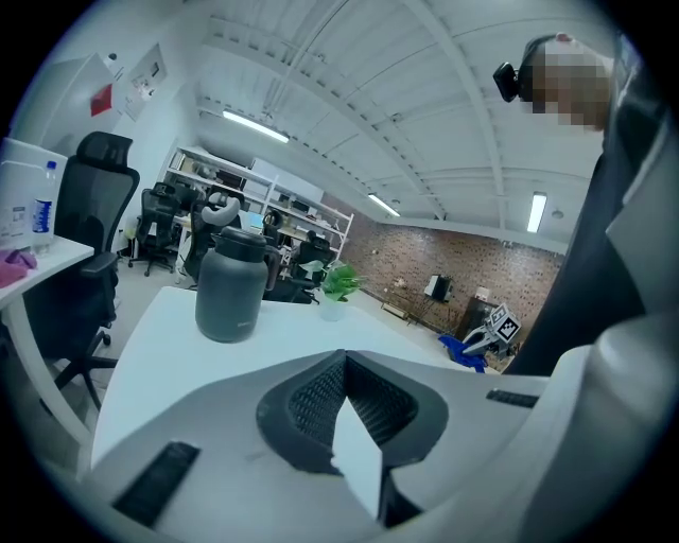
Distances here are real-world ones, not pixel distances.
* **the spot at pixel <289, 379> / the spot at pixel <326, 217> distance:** 4.45m.
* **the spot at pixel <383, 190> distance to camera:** 3.85m.
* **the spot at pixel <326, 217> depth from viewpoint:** 4.25m.
